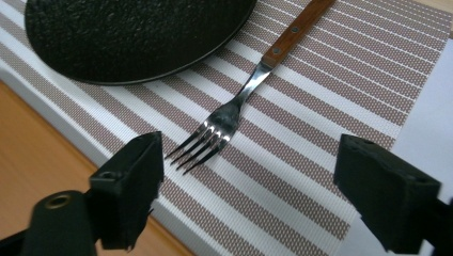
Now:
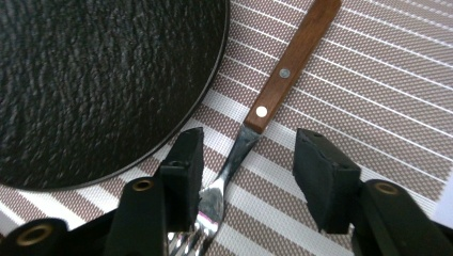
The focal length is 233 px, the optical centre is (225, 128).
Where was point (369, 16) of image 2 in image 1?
[357, 7]
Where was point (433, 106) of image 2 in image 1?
[401, 64]
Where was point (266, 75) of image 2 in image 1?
[280, 36]
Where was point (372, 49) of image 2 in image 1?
[358, 26]
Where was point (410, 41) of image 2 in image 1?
[386, 24]
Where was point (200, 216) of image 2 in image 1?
[219, 124]
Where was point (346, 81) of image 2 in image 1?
[339, 44]
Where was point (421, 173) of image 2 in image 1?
[391, 107]
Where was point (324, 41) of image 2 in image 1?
[324, 18]
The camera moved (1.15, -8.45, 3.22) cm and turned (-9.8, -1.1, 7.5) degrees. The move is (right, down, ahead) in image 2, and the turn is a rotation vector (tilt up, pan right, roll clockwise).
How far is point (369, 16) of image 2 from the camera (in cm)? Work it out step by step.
Same point in image 1: (357, 7)
Lens distortion: small
Without the rotation = (357, 7) rotated by (9.8, 1.1, -7.5) degrees = (358, -71)
Parallax in y = -71 - 16 = -87 px
Pixels from centre = -71 - 128 = -199 px
Depth = (focal length * move down - pixels from centre * move ahead) / parallax = (233 * (-8.45) - (-199) * 3.22) / (-87) = (-1968.85 - (-640.78)) / (-87) = -1328.07 / (-87) = 15.3 cm
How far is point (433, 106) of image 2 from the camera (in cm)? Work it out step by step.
Same point in image 1: (401, 64)
Lens distortion: small
Without the rotation = (401, 64) rotated by (9.8, 1.1, -7.5) degrees = (408, -8)
Parallax in y = -8 - 106 = -114 px
Pixels from centre = -8 - 128 = -136 px
Depth = (focal length * move down - pixels from centre * move ahead) / parallax = (233 * (-8.45) - (-136) * 3.22) / (-114) = (-1968.85 - (-437.92)) / (-114) = -1530.93 / (-114) = 13.4 cm
